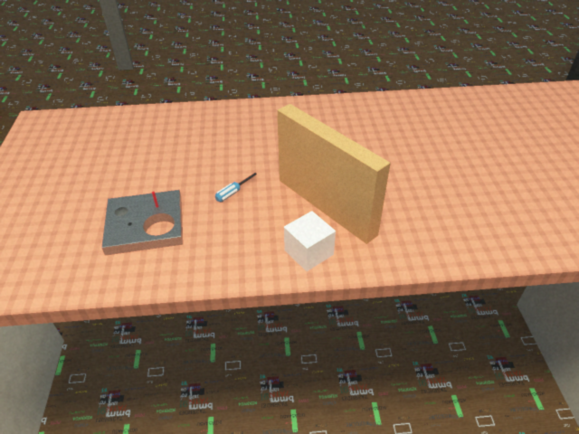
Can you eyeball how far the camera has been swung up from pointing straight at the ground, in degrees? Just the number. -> 45
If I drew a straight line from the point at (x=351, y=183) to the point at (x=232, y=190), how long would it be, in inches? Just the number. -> 8.5
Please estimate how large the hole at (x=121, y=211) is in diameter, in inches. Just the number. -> 0.8
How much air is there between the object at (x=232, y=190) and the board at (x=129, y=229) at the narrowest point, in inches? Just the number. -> 2.2
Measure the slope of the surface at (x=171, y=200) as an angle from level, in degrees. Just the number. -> 0
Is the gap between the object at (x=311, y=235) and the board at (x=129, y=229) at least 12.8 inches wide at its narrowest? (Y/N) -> N
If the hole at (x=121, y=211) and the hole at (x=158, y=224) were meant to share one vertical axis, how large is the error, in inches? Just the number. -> 2.8
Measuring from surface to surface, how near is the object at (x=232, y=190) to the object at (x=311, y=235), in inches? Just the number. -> 5.7
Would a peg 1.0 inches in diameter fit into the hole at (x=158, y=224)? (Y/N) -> Y
